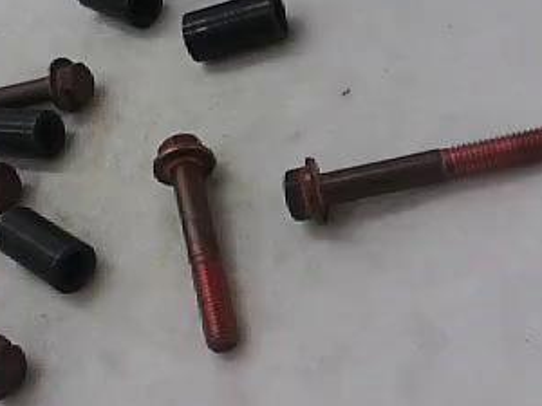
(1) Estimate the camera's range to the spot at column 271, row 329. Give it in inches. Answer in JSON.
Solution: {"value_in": 10.1}
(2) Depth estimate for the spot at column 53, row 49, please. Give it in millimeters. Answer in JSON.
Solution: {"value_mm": 357}
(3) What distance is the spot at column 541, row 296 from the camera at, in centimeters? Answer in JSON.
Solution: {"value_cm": 23.4}
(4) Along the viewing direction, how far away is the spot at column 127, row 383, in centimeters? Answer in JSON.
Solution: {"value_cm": 26.2}
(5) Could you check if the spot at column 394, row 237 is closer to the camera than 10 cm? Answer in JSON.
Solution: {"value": false}
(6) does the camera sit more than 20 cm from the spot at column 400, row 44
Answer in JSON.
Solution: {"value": true}
